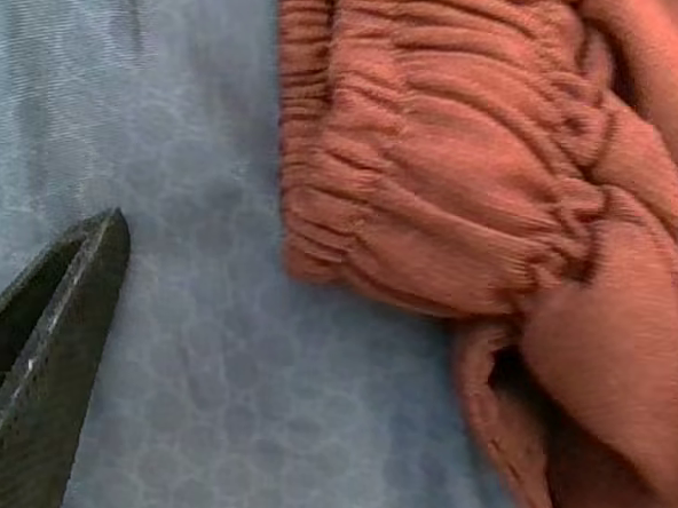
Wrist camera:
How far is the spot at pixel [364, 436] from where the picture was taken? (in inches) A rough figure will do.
about 5 inches
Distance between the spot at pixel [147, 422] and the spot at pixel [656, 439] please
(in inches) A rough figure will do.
about 3 inches
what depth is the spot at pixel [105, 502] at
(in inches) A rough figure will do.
about 5 inches
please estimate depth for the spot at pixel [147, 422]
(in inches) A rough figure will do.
about 5 inches
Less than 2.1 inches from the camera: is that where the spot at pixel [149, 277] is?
no
